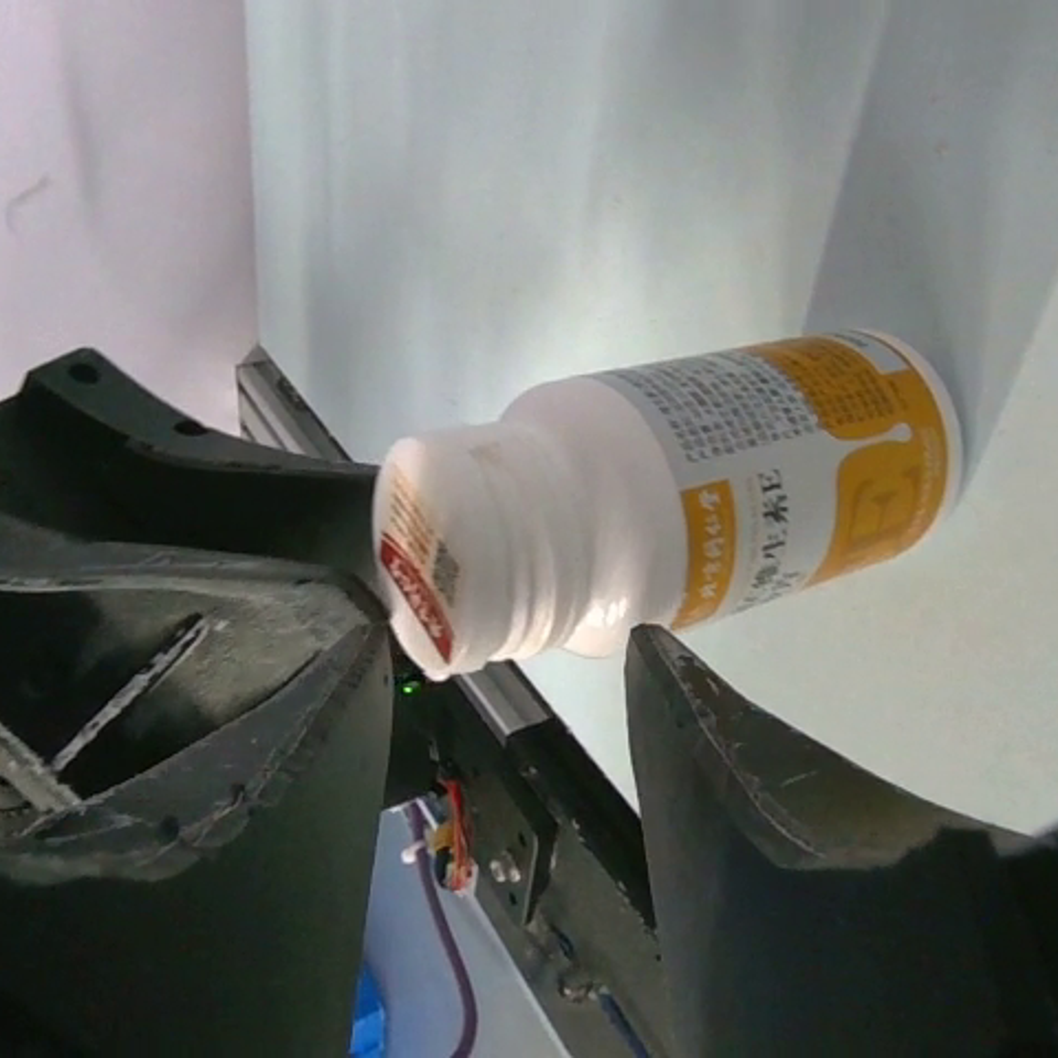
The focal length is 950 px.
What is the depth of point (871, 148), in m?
0.189
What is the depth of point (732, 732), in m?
0.098
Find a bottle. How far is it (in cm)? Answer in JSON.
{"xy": [677, 486], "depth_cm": 15.7}
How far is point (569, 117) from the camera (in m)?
0.272
